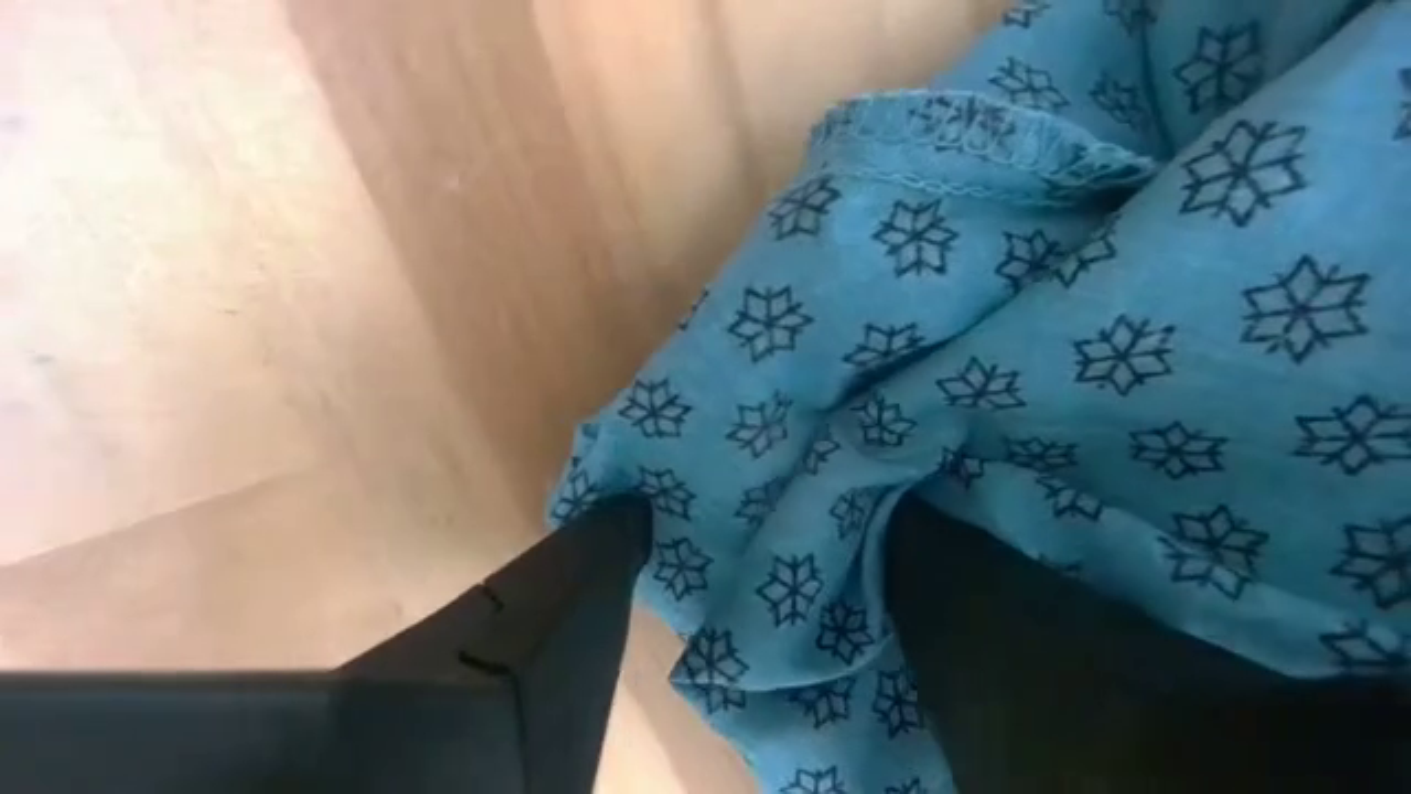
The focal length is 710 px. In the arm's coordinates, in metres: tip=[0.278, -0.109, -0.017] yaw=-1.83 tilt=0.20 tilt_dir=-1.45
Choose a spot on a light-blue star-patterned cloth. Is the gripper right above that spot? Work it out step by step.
Light-blue star-patterned cloth: at (1050, 318)
Spot straight below the gripper: (769, 520)
Gap right in the image ≈ 0.027 m
Gap up in the image ≈ 0.035 m
Image right, in the arm's axes = (cos(yaw), sin(yaw)) = (cos(-1.83), sin(-1.83)) = (-0.256, -0.967)
Image up, in the arm's axes = (-sin(yaw), cos(yaw)) = (0.967, -0.256)
Move = gap right × image right + gap up × image up = 0.027 × (-0.256, -0.967) + 0.035 × (0.967, -0.256) = (0.027, -0.035) m
Target = tip + move = (0.278, -0.109) + (0.027, -0.035) = (0.305, -0.144) m
Distance to move = √(0.027² + (-0.035)²) = 0.044 m
Lined up (within 0.02 m)? 0.044 ≥ 0.02, so no
